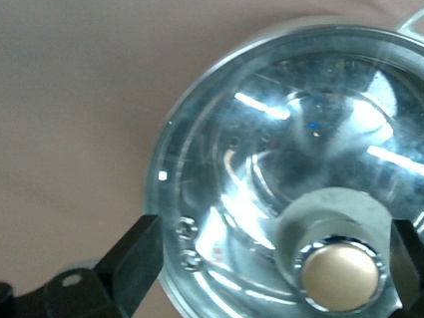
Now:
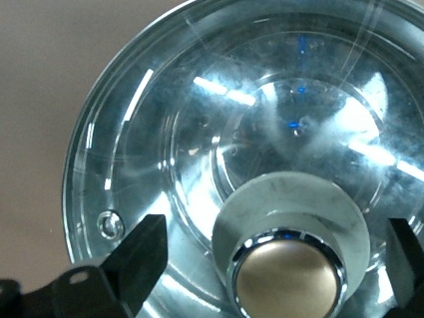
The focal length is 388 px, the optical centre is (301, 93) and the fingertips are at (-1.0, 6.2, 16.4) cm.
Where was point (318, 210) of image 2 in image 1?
[359, 218]
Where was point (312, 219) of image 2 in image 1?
[355, 225]
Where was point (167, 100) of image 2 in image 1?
[215, 118]
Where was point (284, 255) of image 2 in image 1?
[336, 255]
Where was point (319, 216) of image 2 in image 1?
[360, 223]
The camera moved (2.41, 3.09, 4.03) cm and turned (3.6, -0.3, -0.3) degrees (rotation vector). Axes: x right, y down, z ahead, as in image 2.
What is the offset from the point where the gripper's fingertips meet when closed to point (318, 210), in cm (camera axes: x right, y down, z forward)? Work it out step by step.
Same point in image 1: (359, 218)
Lens distortion: small
Corrected for the turn = (359, 218) rotated by (-3.6, 0.3, 0.3) degrees = (362, 246)
Shift in x = 362 − 318 = 44 px
Pixels from centre = 362 − 301 = 61 px
Depth = (focal length × move right − pixels from centre × move ahead) ÷ shift = (388 × 2.41 − 61 × 4.03) ÷ 44 = (935.08 − 245.83) ÷ 44 = 689.25 ÷ 44 = 15.7 cm
Right of the camera = (x − centre x) × depth ÷ focal length = (318 − 301) × 15.7 ÷ 388 = 0.7 cm
Down from the camera = (y − centre y) × depth ÷ focal length = (210 − 93) × 15.7 ÷ 388 = 4.7 cm
Offset = (right, down, depth) − fingertips = (0.7, 4.7, 15.7) − (-1.0, 6.2, 16.4) = (1.7, -1.5, -0.7) cm
Between the fingers? maybe
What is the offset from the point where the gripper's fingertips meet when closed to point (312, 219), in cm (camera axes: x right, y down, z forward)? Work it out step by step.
Same point in image 1: (355, 225)
Lens distortion: small
Corrected for the turn = (355, 225) rotated by (-3.6, 0.3, 0.3) degrees = (358, 253)
Shift in x = 358 − 312 = 46 px
Pixels from centre = 358 − 301 = 57 px
Depth = (focal length × move right − pixels from centre × move ahead) ÷ shift = (388 × 2.41 − 57 × 4.03) ÷ 46 = (935.08 − 229.71) ÷ 46 = 705.37 ÷ 46 = 15.3 cm
Right of the camera = (x − centre x) × depth ÷ focal length = (312 − 301) × 15.3 ÷ 388 = 0.4 cm
Down from the camera = (y − centre y) × depth ÷ focal length = (219 − 93) × 15.3 ÷ 388 = 5.0 cm
Offset = (right, down, depth) − fingertips = (0.4, 5.0, 15.3) − (-1.0, 6.2, 16.4) = (1.4, -1.2, -1.1) cm
Between the fingers? maybe
